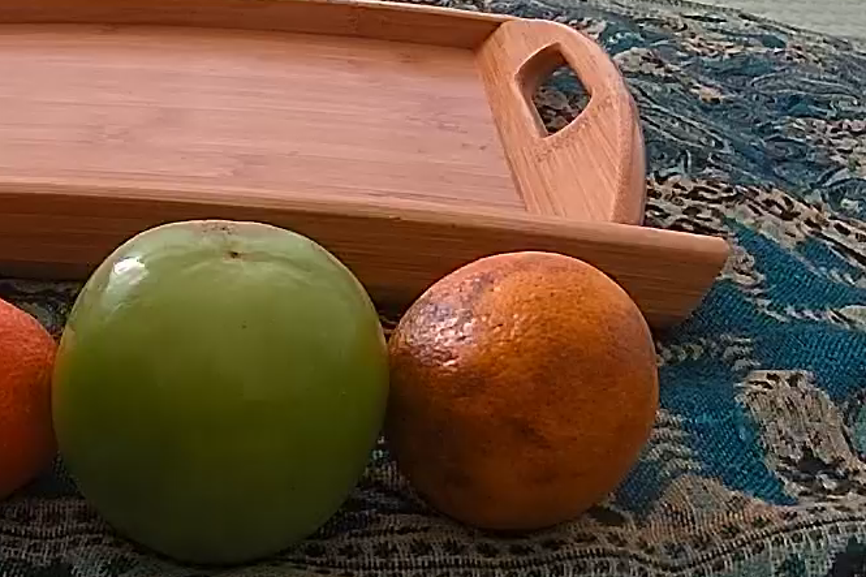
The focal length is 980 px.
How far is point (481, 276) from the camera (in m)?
0.173
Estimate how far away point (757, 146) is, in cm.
38.3
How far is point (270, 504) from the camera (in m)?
0.151
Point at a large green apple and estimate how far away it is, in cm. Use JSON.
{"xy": [220, 358], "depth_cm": 14.5}
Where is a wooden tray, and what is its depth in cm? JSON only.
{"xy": [4, 129], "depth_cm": 31.1}
